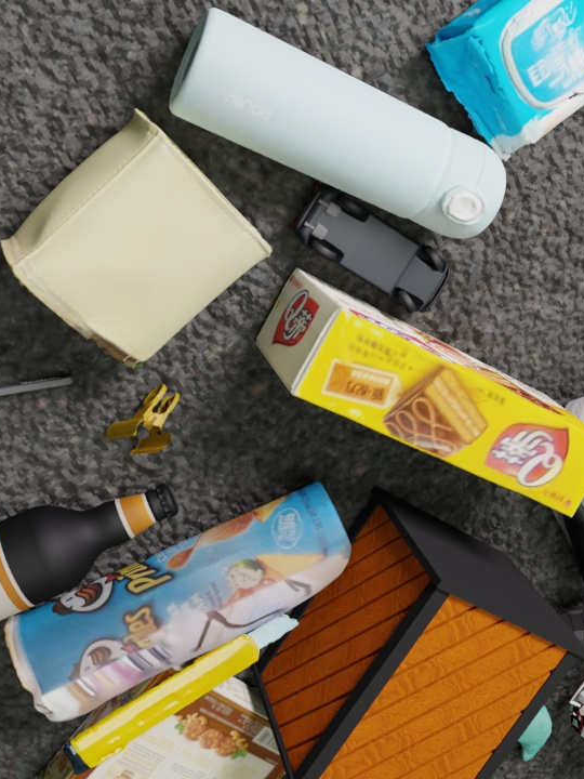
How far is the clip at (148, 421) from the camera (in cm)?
64.8
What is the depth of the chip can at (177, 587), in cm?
68.3
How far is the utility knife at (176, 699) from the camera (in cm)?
69.3
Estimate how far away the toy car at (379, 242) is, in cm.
66.2
